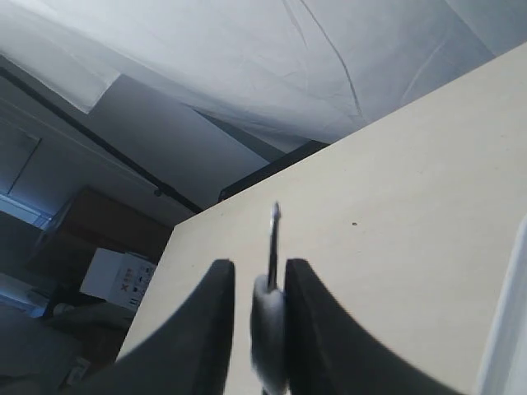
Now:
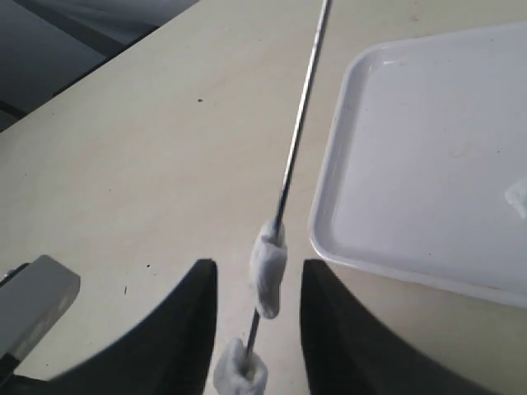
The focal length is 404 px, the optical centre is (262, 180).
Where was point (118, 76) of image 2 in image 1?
[281, 189]
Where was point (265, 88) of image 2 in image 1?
[425, 222]
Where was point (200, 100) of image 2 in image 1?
[354, 224]
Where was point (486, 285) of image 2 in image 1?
out of view
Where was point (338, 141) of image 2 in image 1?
[513, 299]
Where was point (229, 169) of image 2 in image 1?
[381, 303]
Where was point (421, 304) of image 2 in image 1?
out of view
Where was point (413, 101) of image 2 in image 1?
out of view
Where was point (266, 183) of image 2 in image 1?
[422, 328]
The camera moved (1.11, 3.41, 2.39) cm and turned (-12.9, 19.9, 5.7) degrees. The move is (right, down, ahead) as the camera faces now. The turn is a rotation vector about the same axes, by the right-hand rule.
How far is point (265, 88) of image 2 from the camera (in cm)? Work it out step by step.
Same point in image 1: (425, 222)
Lens distortion: small
With the camera's turn undone = (425, 222) rotated by (12.9, -19.9, -5.7) degrees = (275, 122)
Disparity in y = 122 - 88 = 34 px
Pixels from centre = 122 - 180 = -58 px
Depth = (focal length · move down - pixels from centre · move ahead) / disparity = (404 · 3.41 - (-58) · 2.39) / 34 = (1377.64 - (-138.62)) / 34 = 1516.26 / 34 = 44.6 cm
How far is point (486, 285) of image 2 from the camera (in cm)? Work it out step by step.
Same point in image 1: out of view, so can't triangulate
Depth ≈ 25.6 cm
